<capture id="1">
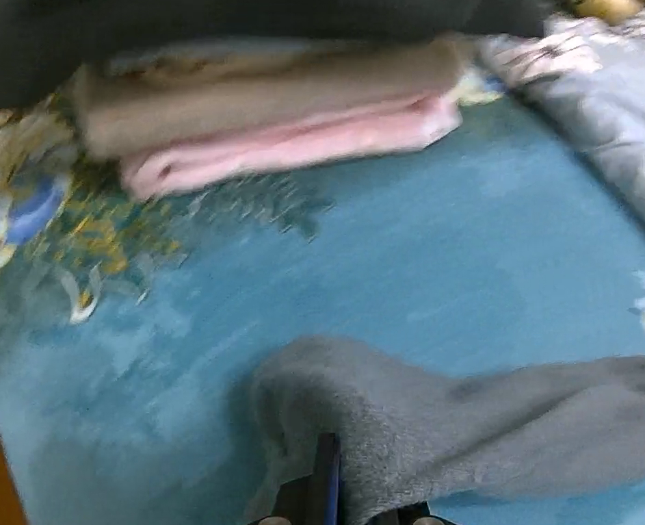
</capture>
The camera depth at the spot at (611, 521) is 195 millimetres.
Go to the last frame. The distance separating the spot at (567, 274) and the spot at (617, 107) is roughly 274 millimetres.
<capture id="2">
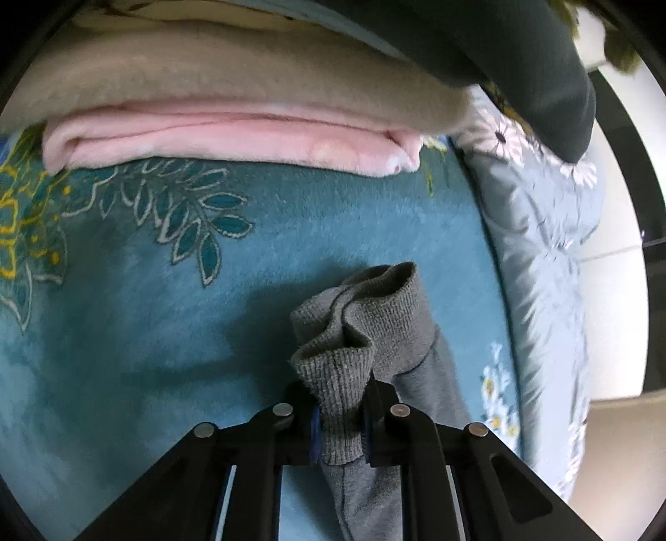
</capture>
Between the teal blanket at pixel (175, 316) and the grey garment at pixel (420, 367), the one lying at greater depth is the grey garment.
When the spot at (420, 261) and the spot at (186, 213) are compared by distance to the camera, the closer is the spot at (186, 213).
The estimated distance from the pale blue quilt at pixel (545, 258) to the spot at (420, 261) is 286 millimetres.
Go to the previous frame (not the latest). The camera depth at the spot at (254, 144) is 309 millimetres.
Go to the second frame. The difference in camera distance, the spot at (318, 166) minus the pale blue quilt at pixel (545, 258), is -151 millimetres.
